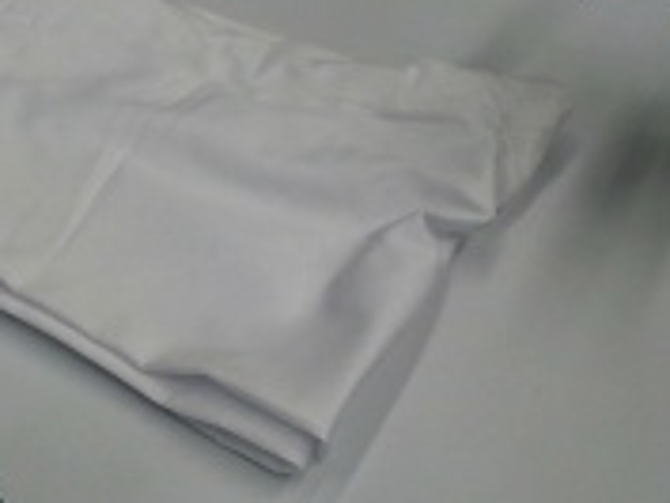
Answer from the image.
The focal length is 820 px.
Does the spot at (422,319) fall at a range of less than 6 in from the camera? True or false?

False.

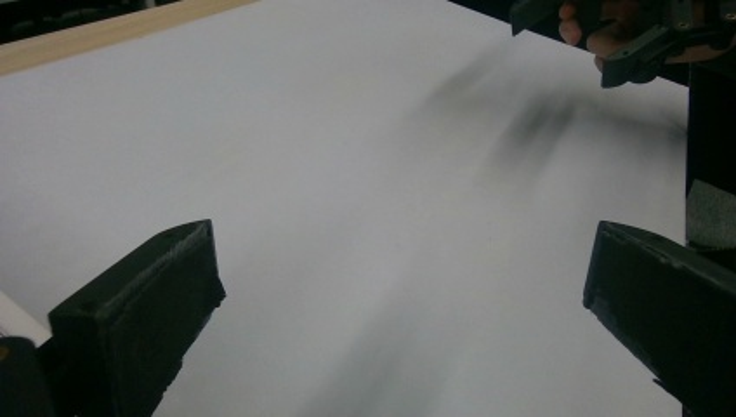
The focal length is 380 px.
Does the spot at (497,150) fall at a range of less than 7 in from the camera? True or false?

False.

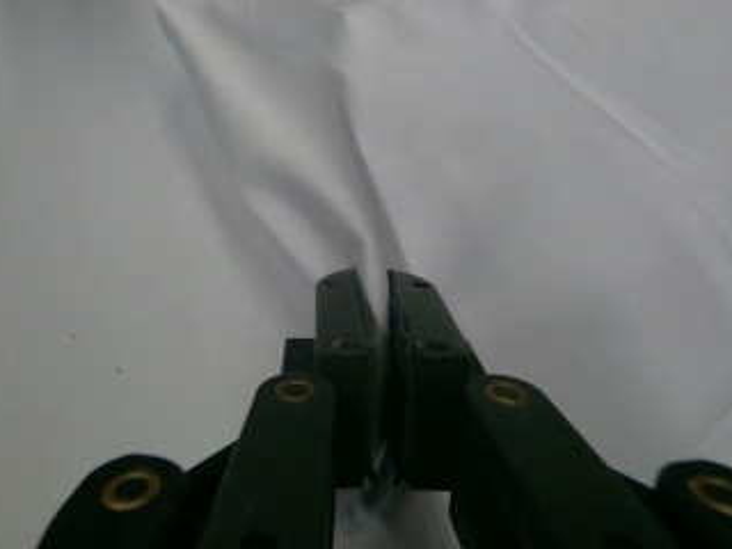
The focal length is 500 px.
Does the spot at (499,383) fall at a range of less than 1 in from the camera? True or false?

False.

